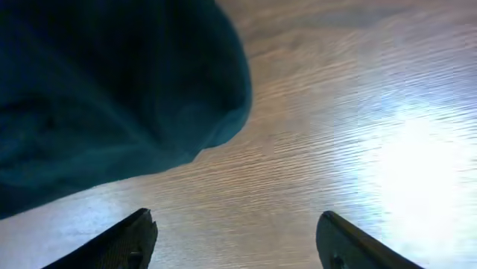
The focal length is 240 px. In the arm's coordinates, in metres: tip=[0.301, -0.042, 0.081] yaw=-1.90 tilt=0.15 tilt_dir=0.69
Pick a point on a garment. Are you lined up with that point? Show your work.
Garment: at (127, 89)
Spot straight below the gripper: (253, 138)
Gap right in the picture ≈ -0.092 m
Gap up in the picture ≈ 0.035 m
Picture right, in the arm's axes = (cos(yaw), sin(yaw)) = (cos(-1.90), sin(-1.90)) = (-0.323, -0.946)
Picture up, in the arm's axes = (-sin(yaw), cos(yaw)) = (0.946, -0.323)
Move = gap right × picture right + gap up × picture up = -0.092 × (-0.323, -0.946) + 0.035 × (0.946, -0.323) = (0.063, 0.076) m
New position = tip + move = (0.301, -0.042) + (0.063, 0.076) = (0.364, 0.034) m
Distance to move = √(0.063² + 0.076²) = 0.099 m
Lined up (within 0.02 m)? 0.099 ≥ 0.02, so no
